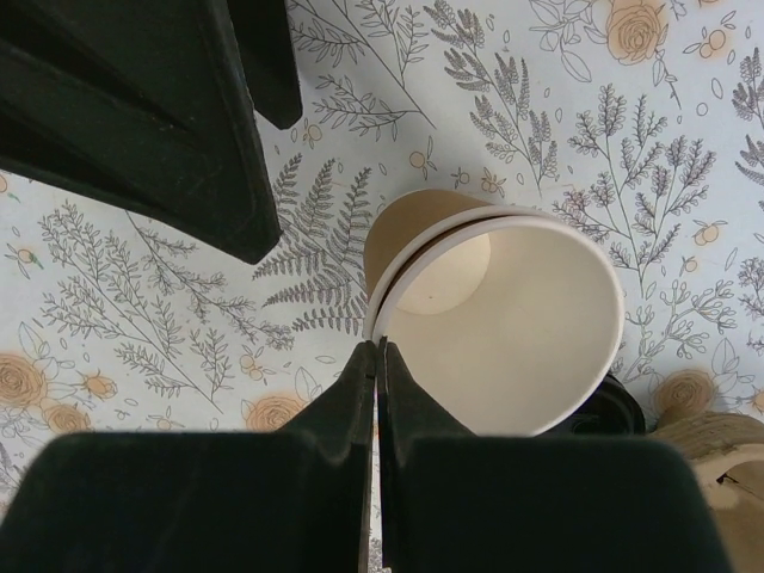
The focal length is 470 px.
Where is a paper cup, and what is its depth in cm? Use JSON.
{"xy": [497, 301], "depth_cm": 20.8}
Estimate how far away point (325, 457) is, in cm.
4.1
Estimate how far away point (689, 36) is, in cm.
23.1
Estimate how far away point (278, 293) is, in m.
0.278
